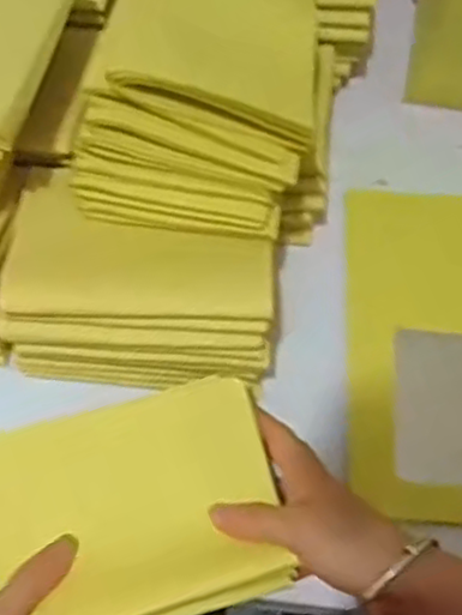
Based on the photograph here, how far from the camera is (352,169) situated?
0.613 metres

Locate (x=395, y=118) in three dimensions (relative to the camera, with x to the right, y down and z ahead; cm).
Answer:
(12.4, -14.5, 62.6)

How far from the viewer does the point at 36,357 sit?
0.508 meters

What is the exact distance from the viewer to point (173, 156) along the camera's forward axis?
0.453 meters

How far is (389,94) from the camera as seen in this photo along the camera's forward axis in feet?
2.092

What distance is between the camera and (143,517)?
19.32 inches

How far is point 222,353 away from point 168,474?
0.086m

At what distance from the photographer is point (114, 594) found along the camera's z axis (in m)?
0.475

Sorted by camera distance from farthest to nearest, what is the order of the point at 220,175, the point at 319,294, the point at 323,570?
1. the point at 319,294
2. the point at 220,175
3. the point at 323,570

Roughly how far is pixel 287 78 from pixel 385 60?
0.199 meters

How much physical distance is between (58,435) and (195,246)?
14.6 centimetres

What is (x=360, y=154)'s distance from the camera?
0.616m

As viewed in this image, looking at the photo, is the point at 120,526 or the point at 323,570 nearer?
the point at 323,570

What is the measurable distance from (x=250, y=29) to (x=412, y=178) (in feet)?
0.625

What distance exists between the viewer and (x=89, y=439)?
19.57 inches

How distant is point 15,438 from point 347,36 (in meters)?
0.361

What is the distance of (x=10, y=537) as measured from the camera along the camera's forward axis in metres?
0.463

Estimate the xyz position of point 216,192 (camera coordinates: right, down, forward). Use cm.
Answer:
(-0.9, -6.7, 46.8)

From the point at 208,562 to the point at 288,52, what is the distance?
31.3 cm

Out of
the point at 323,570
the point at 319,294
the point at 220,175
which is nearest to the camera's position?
the point at 323,570

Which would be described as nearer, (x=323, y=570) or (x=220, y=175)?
(x=323, y=570)

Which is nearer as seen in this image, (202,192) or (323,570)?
(323,570)

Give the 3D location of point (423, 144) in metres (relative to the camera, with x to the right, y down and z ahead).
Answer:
(0.145, -0.125, 0.627)
